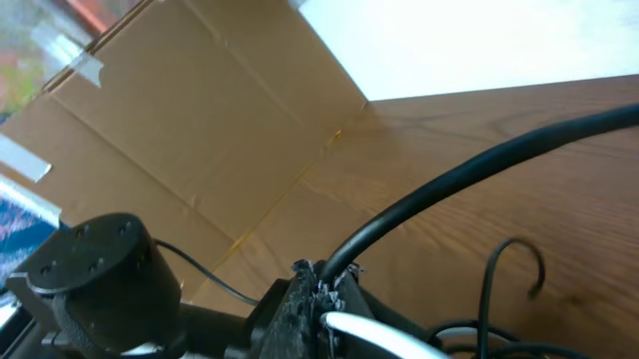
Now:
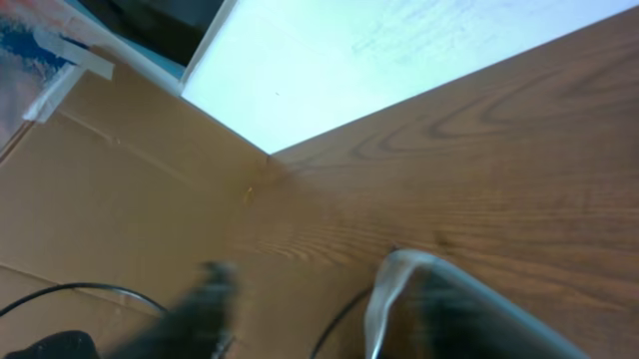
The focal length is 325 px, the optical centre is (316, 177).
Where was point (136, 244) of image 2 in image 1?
[217, 153]
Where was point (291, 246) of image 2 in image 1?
[382, 208]
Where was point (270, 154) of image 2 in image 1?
[370, 100]
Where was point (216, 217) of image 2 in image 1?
[297, 151]
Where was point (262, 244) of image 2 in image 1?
[344, 194]
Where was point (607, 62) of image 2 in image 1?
out of view
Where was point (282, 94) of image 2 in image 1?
[421, 33]
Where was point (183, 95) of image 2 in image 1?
[301, 9]
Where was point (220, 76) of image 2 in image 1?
out of view
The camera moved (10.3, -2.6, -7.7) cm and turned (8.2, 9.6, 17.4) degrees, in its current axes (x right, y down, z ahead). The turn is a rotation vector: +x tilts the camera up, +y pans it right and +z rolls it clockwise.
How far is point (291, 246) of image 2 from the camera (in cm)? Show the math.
Same point in image 1: (382, 208)
Lens distortion: small
With the camera's turn undone = (382, 208) rotated by (-8.2, -9.6, -17.4) degrees = (341, 241)
Parallax in x = 341 - 291 = 50 px
Pixels from centre = 341 - 316 = 25 px
Depth = (focal length * move right - pixels from centre * move ahead) / parallax = (325 * 10.3 - 25 * (-7.7)) / 50 = (3347.5 - (-192.5)) / 50 = 3540 / 50 = 70.8 cm
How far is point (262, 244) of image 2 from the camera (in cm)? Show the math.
Same point in image 1: (344, 194)
Lens distortion: small
With the camera's turn undone = (344, 194) rotated by (-8.2, -9.6, -17.4) degrees = (301, 240)
Parallax in x = 301 - 262 = 39 px
Pixels from centre = 301 - 316 = -15 px
Depth = (focal length * move right - pixels from centre * move ahead) / parallax = (325 * 10.3 - (-15) * (-7.7)) / 39 = (3347.5 - 115.5) / 39 = 3232 / 39 = 82.9 cm
